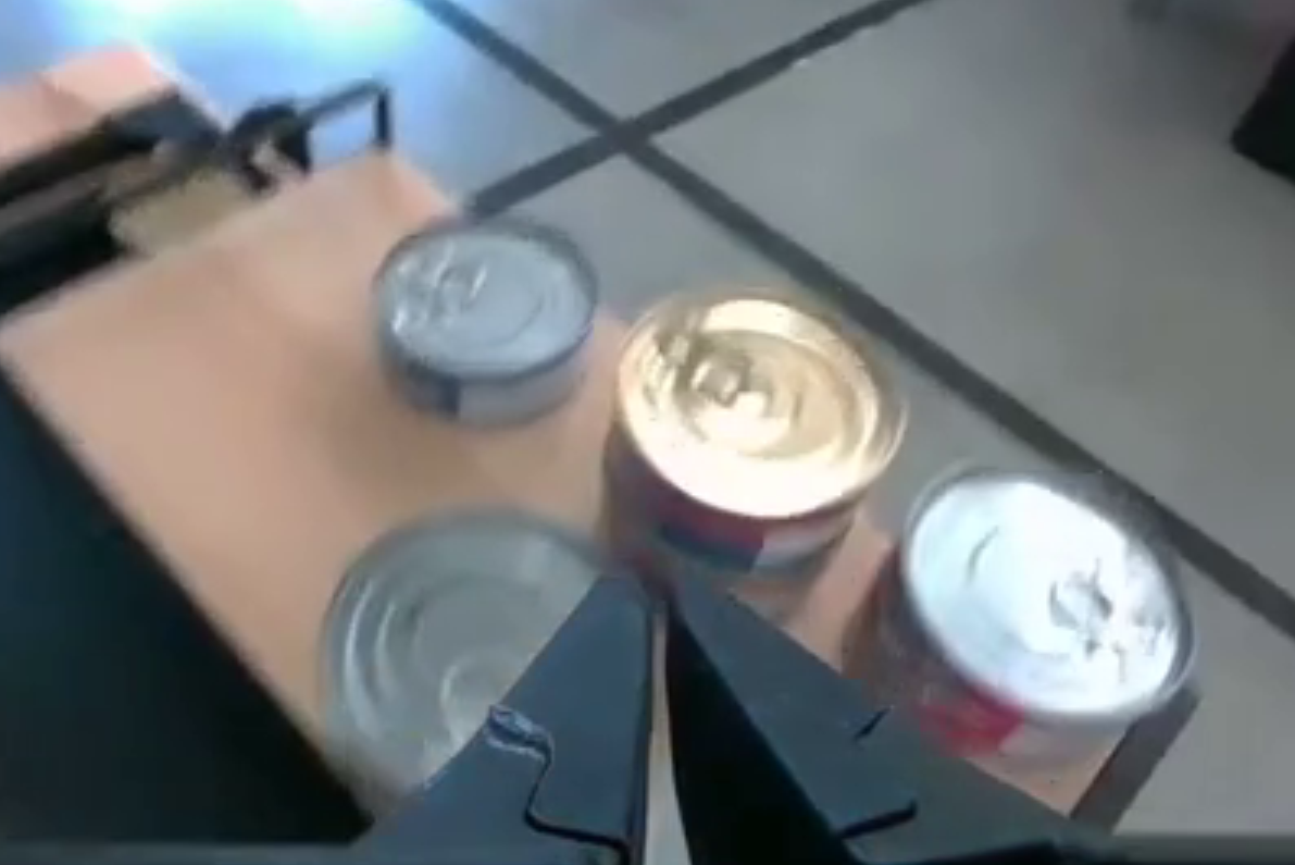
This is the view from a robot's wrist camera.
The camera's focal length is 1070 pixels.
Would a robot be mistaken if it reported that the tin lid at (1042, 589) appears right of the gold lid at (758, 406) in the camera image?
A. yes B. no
B. no
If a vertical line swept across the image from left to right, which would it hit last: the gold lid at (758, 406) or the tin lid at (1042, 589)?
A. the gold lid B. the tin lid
B. the tin lid
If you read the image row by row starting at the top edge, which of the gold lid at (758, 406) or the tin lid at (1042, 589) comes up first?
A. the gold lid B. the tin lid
A. the gold lid
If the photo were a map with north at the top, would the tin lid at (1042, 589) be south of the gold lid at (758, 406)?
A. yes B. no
A. yes
